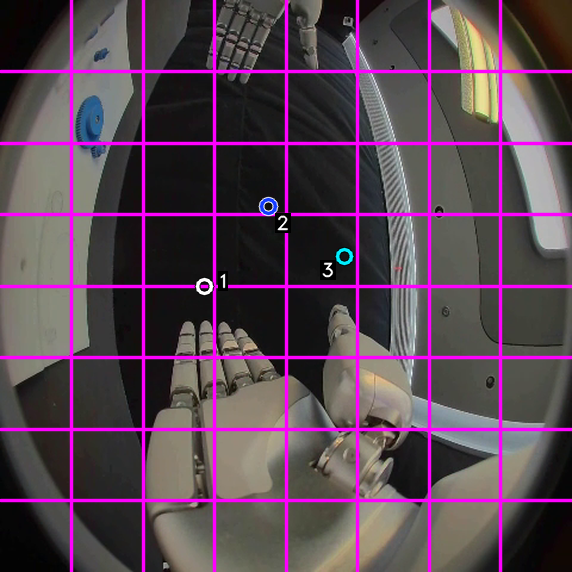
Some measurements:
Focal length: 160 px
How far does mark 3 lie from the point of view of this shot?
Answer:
Its depth is about 0.897 meters.
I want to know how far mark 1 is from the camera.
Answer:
Approximately 0.533 meters.
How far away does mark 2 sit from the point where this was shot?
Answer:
About 0.668 meters.
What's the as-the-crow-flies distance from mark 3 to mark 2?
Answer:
My estimate is 0.504 meters.
